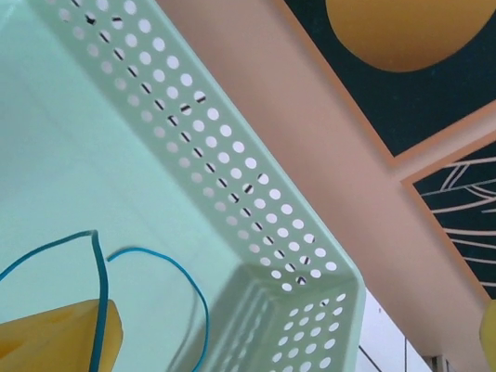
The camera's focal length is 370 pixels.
Q: How much more must the gripper move forward for its fingers to be level with the mint green basket at (124,143)? Roughly is fine.
A: 0.19 meters
Q: Identify whether the mint green basket at (124,143) is left or right of the gripper in the image.
A: left
